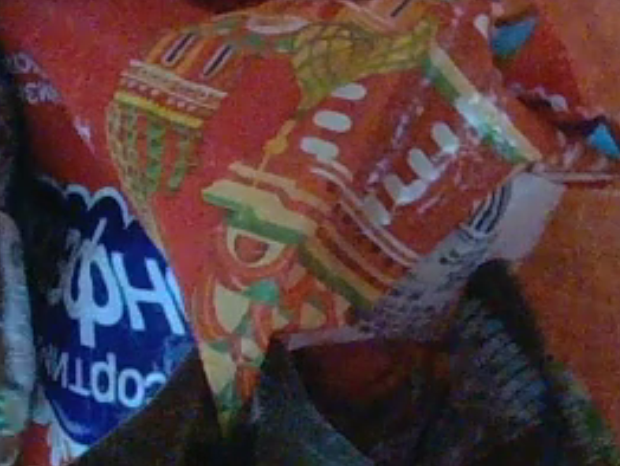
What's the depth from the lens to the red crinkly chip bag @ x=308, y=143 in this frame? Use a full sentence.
The red crinkly chip bag @ x=308, y=143 lies at roughly 127 mm from the camera.
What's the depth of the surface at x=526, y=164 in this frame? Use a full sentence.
The surface at x=526, y=164 lies at roughly 129 mm from the camera.
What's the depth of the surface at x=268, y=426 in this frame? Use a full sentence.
The surface at x=268, y=426 lies at roughly 101 mm from the camera.
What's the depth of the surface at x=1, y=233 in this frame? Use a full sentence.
The surface at x=1, y=233 lies at roughly 166 mm from the camera.
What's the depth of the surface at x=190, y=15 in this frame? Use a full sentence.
The surface at x=190, y=15 lies at roughly 156 mm from the camera.
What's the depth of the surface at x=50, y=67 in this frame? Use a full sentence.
The surface at x=50, y=67 lies at roughly 164 mm from the camera.
